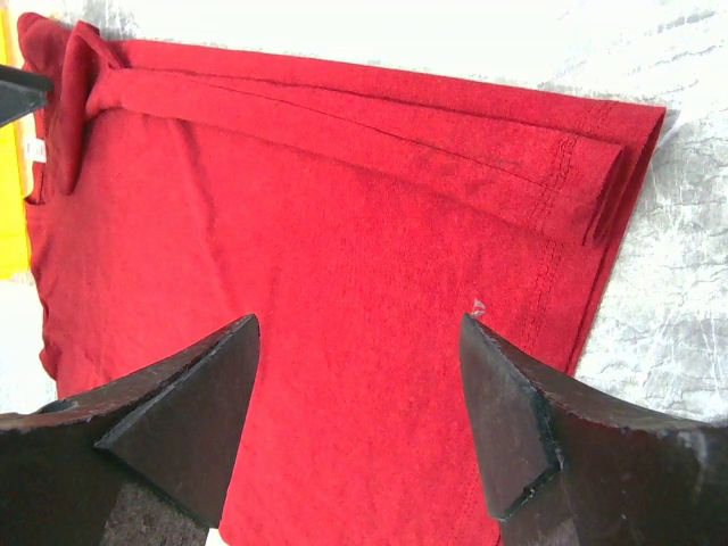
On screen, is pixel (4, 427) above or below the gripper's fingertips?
below

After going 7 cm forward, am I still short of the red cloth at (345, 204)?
yes

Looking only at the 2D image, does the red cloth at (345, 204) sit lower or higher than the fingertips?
higher

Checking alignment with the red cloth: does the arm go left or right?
left

